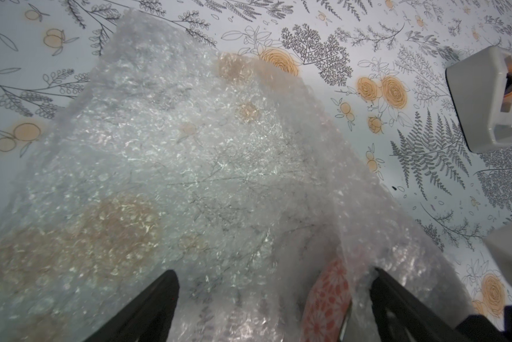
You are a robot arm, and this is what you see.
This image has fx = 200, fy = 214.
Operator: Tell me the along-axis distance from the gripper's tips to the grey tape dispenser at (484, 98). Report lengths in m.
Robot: ~0.185 metres
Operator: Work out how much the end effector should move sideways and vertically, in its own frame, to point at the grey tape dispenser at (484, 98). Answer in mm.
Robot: 260 millimetres right, 49 millimetres up
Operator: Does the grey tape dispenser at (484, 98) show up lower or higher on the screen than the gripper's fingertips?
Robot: higher
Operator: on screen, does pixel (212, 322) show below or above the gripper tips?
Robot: below
